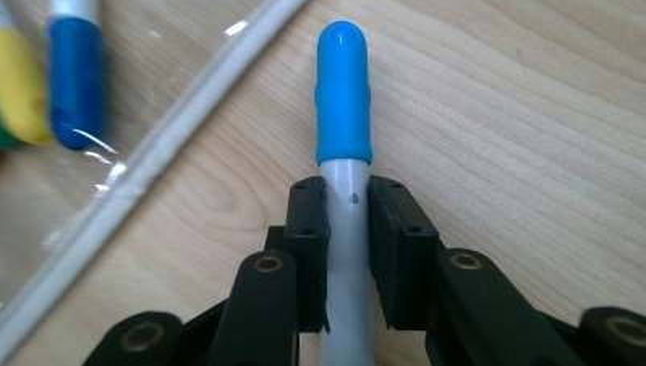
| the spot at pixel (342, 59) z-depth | 9.5 centimetres |
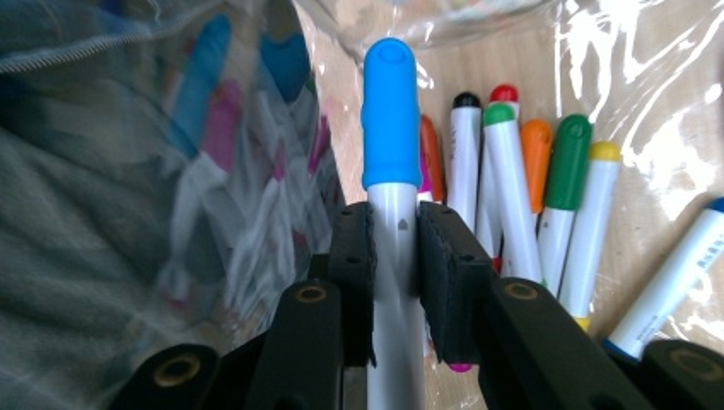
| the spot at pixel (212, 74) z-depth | 25.8 centimetres |
